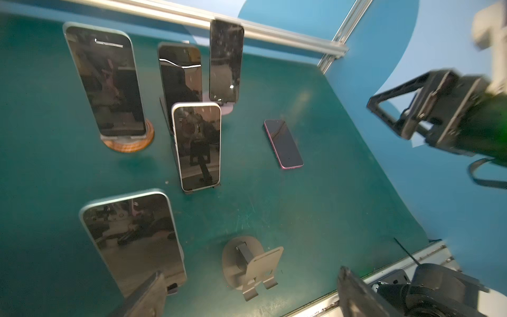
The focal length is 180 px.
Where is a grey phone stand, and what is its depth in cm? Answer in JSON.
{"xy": [249, 265], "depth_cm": 23.8}
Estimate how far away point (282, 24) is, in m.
0.596
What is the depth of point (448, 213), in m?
0.474
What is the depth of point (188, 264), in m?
0.291
